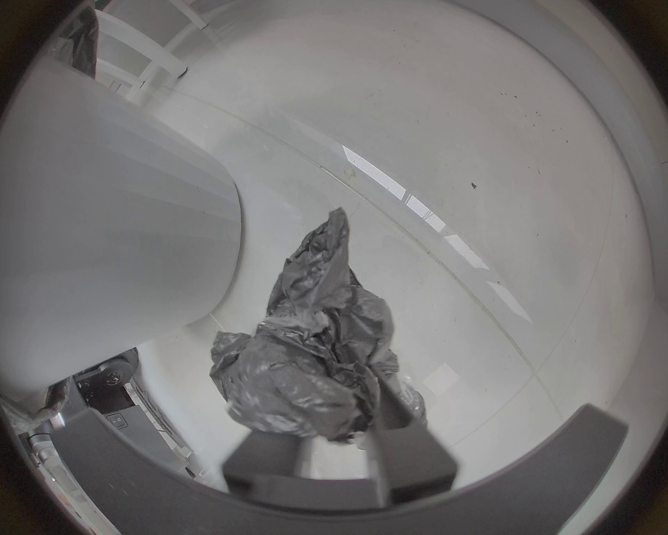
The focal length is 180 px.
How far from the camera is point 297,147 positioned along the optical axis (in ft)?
0.461

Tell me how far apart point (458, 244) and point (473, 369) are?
0.110 metres

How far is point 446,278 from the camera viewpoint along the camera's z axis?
4.88 inches

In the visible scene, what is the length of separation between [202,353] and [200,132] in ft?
0.897

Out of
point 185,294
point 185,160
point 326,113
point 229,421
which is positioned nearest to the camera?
point 185,160

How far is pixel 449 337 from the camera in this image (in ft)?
0.412

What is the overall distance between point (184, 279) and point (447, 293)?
19.0 centimetres

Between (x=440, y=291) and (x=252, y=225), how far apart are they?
0.168 m

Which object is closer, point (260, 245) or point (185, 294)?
point (185, 294)

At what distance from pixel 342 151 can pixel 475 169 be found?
0.363ft

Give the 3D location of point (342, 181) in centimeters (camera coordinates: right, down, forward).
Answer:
(0.6, -6.9, 13.6)

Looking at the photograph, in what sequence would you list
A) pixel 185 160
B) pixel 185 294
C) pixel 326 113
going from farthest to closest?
pixel 326 113
pixel 185 294
pixel 185 160

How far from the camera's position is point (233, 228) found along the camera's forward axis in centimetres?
13.6

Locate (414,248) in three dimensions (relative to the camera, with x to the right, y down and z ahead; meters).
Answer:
(0.060, -0.014, 0.129)

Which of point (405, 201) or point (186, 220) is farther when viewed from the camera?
point (405, 201)

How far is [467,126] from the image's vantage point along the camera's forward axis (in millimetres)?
108

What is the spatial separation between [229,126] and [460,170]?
9.18 inches

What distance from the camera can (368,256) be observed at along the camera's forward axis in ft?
0.447

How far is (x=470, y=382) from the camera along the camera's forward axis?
12.2 cm

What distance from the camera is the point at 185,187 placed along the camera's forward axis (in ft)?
0.274

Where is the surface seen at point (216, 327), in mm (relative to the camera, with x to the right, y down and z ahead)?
(-129, 64, 169)

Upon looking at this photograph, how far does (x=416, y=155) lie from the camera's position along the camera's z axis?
121 mm

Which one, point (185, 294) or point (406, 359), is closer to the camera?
point (185, 294)
